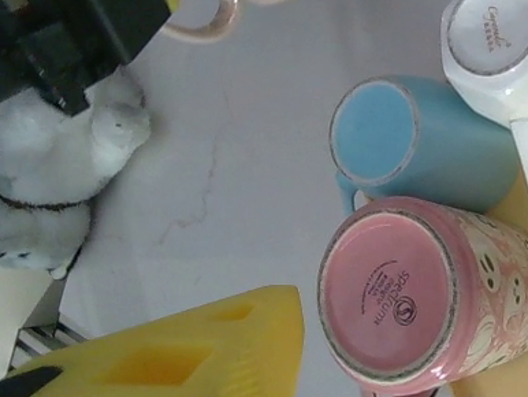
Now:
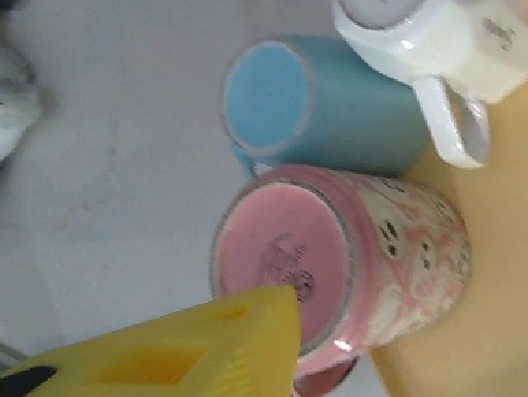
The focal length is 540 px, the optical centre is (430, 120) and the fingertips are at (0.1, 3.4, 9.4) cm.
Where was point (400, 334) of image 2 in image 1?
[488, 366]
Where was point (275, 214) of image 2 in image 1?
[381, 241]
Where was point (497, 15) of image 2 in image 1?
out of view
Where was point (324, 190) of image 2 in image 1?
[430, 222]
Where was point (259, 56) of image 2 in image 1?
[368, 94]
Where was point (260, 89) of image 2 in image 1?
[369, 124]
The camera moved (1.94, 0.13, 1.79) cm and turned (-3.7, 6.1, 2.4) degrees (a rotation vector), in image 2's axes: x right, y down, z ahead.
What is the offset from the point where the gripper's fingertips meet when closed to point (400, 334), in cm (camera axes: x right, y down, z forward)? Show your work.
Same point in image 1: (488, 366)
Lens distortion: small
With the camera's turn undone = (488, 366) rotated by (3.7, -6.1, -2.4) degrees = (439, 322)
Parallax in x = 439 - 400 = 39 px
Pixels from centre = 439 - 430 = 9 px
Depth = (focal length · move right - pixels from centre · move ahead) / parallax = (540 · 1.94 - 9 · 1.79) / 39 = (1047.6 - 16.11) / 39 = 1031.49 / 39 = 26.4 cm
Right of the camera = (x - centre x) · depth / focal length = (400 - 430) · 26.4 / 540 = -1.5 cm
Down from the camera = (y - centre y) · depth / focal length = (334 - 120) · 26.4 / 540 = 10.5 cm
Offset = (right, down, depth) - fingertips = (-1.5, 10.5, 26.4) - (0.1, 3.4, 9.4) = (-1.6, 7.1, 17.0) cm
Between the fingers? no
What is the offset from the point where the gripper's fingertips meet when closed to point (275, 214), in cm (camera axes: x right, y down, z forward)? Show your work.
Same point in image 1: (381, 241)
Lens distortion: small
With the camera's turn undone = (381, 241) rotated by (3.7, -6.1, -2.4) degrees = (328, 209)
Parallax in x = 328 - 275 = 53 px
Pixels from centre = 328 - 430 = -102 px
Depth = (focal length · move right - pixels from centre · move ahead) / parallax = (540 · 1.94 - (-102) · 1.79) / 53 = (1047.6 - (-182.58)) / 53 = 1230.18 / 53 = 23.2 cm
Right of the camera = (x - centre x) · depth / focal length = (275 - 430) · 23.2 / 540 = -6.7 cm
Down from the camera = (y - centre y) · depth / focal length = (214 - 120) · 23.2 / 540 = 4.0 cm
Offset = (right, down, depth) - fingertips = (-6.7, 4.0, 23.2) - (0.1, 3.4, 9.4) = (-6.8, 0.6, 13.8) cm
Between the fingers? no
